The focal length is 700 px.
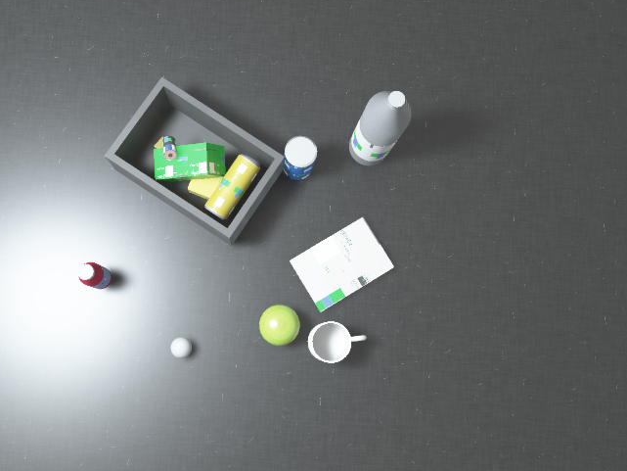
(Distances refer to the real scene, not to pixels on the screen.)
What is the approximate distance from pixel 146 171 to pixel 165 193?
149 millimetres

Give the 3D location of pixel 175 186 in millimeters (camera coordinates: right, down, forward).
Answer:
(-299, -106, 1505)

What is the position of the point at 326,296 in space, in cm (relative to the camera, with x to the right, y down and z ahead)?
(2.7, 12.9, 149.0)

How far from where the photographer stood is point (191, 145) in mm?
1398

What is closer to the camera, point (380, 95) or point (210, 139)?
point (380, 95)

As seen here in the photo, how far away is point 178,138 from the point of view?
152.1 cm

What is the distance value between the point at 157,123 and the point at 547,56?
90.4 centimetres

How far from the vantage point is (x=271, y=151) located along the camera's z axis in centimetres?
141.4

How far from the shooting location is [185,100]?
1.417m

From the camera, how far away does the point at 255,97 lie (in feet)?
5.095

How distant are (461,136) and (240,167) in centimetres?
51.7

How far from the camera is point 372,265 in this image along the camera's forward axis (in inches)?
59.37

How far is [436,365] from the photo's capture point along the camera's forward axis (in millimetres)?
1499

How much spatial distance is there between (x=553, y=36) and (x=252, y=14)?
2.292 ft

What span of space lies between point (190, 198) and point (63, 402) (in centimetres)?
49.7

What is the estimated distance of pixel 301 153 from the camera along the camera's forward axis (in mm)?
1417

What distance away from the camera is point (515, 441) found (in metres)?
1.489

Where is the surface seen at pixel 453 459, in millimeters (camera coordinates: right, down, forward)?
(293, 470, 1473)

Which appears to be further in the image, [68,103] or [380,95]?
[68,103]

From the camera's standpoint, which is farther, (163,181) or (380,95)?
(163,181)

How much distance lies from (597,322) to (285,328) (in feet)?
2.267
